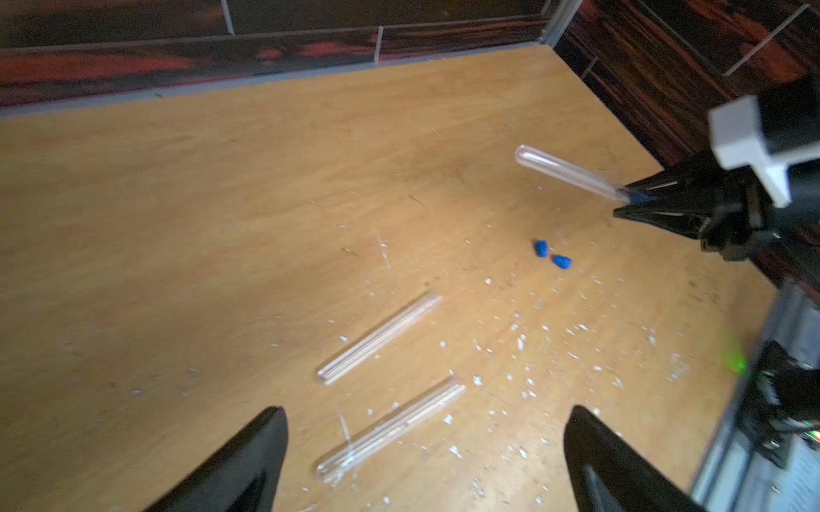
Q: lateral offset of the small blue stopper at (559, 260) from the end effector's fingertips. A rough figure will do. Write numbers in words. Twenty centimetres right
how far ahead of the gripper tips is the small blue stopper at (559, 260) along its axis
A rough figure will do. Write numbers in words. Thirty-one centimetres
